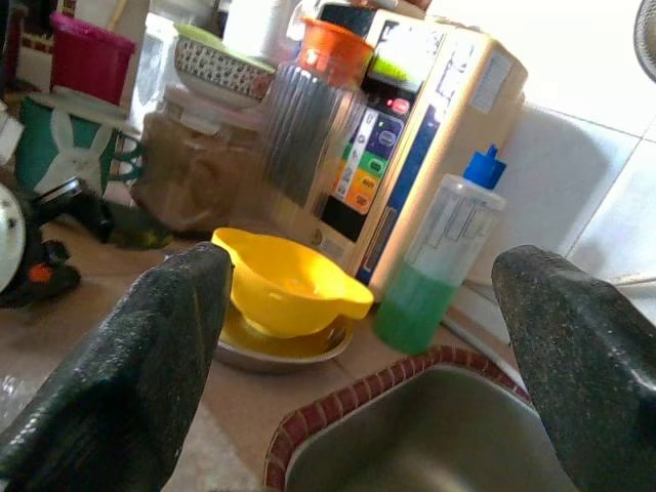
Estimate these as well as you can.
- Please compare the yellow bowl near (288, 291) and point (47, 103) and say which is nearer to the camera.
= yellow bowl near (288, 291)
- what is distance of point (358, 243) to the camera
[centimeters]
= 42.8
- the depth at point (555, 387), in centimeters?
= 7.6
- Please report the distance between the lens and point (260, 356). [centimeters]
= 27.4
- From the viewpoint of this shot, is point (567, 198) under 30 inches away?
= Yep
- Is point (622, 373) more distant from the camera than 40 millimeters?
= Yep
